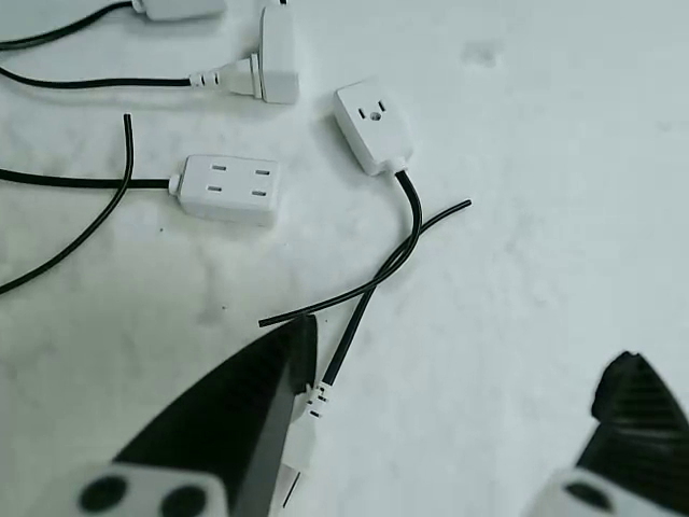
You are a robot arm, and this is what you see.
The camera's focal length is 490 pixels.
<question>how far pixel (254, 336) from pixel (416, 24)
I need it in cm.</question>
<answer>It comes to 21.7 centimeters.</answer>
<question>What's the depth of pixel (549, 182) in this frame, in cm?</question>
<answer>27.5 centimeters.</answer>
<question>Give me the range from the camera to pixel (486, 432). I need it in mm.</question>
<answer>Its depth is about 228 millimeters.</answer>
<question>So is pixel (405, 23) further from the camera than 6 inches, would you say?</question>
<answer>Yes.</answer>
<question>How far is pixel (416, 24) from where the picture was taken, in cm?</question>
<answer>The depth is 30.9 centimeters.</answer>
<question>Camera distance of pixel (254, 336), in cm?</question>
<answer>Somewhere near 23.7 centimeters.</answer>
